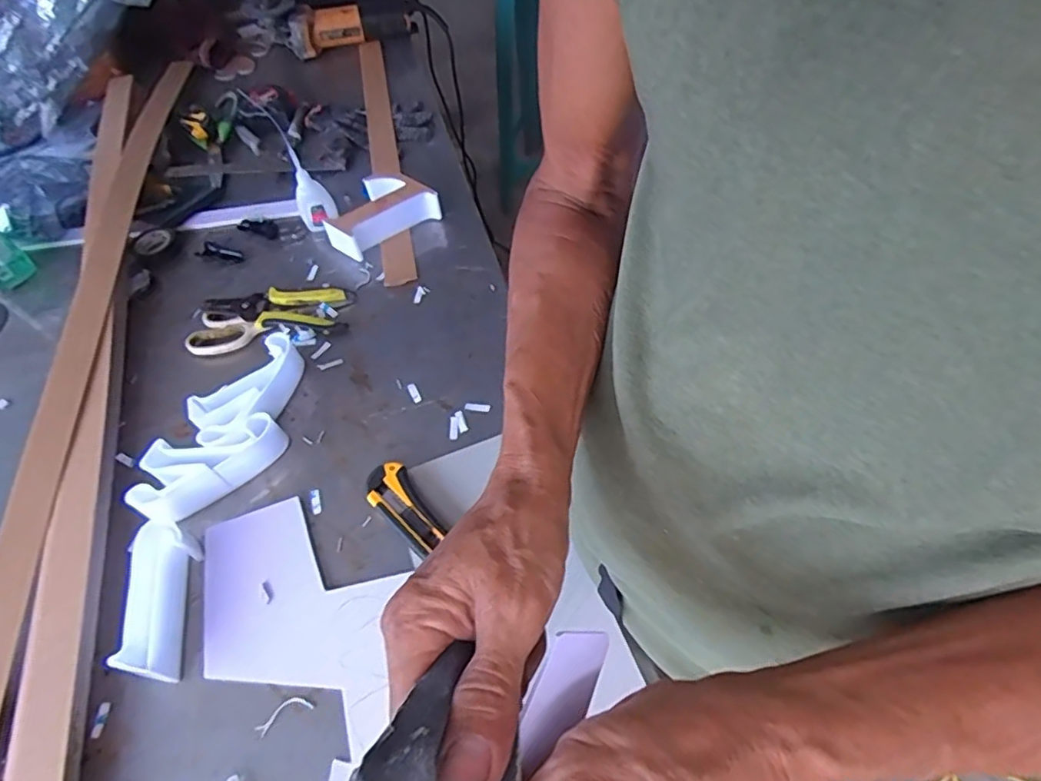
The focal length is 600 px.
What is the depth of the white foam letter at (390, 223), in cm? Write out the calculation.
Endpoints: (330, 243), (433, 189)
Real size ≈ 15.0 cm
Apparent size = sqrt((433 - 330)^2 + (243 - 189)^2) = 116 px
Depth = focal length * real size / apparent size = 600 * 15.0 / 116 = 77.6 cm
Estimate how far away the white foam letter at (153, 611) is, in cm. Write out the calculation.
Endpoints: (175, 524), (142, 676)
Real size ≈ 13.0 cm
Apparent size = sqrt((175 - 142)^2 + (676 - 524)^2) = 156 px
Depth = focal length * real size / apparent size = 600 * 13.0 / 156 = 50.0 cm
